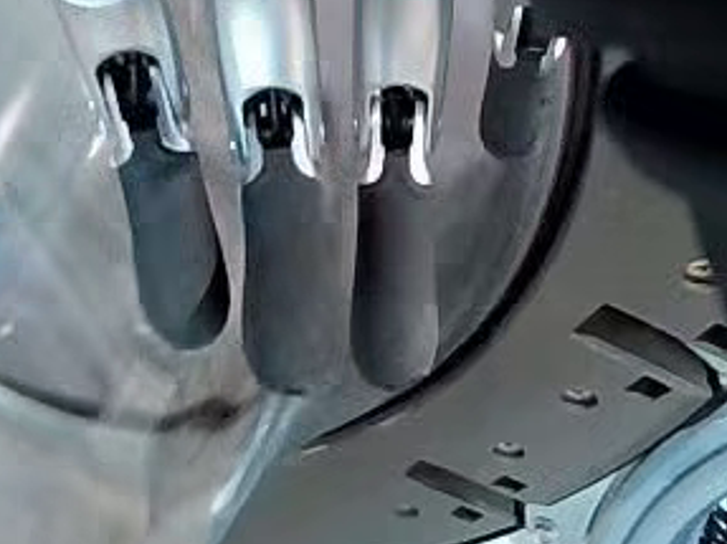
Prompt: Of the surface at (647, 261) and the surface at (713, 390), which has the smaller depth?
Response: surface at (647, 261)

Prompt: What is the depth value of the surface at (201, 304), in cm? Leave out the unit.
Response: 13.8

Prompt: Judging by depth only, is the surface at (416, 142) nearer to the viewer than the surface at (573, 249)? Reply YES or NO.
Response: YES

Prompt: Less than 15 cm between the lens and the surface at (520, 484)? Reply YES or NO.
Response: NO

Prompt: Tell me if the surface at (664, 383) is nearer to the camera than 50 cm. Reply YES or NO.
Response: YES

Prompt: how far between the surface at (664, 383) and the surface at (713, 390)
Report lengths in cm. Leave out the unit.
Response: 1.6

